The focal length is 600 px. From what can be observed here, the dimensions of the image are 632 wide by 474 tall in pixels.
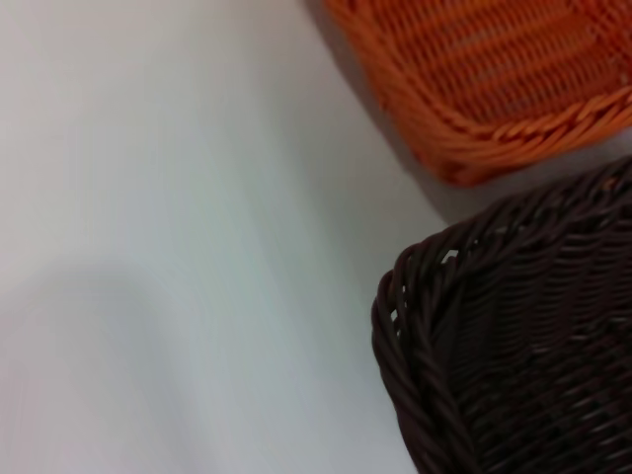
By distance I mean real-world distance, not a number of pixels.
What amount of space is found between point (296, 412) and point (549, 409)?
11.8 centimetres

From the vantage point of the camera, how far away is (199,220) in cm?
30.6

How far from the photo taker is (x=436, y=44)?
333 millimetres

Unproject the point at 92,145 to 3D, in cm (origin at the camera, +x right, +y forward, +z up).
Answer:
(-12.0, 31.5, 4.9)

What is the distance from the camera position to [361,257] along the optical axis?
0.303 meters

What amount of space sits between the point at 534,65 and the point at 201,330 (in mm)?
228

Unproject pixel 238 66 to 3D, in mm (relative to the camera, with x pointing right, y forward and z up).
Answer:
(-47, 334, 96)

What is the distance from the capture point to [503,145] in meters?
0.254

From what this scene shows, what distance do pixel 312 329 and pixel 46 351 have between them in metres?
0.128

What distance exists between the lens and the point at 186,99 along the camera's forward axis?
327 millimetres

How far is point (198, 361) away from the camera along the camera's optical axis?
28.9 centimetres

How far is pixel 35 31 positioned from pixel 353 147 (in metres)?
0.189

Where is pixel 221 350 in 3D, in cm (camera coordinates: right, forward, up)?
(-4.9, 29.1, -5.4)

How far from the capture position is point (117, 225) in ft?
0.993

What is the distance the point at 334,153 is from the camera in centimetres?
31.9

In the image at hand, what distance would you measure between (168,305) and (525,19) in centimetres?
25.2

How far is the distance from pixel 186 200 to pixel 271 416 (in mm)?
116

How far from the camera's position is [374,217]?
0.308m
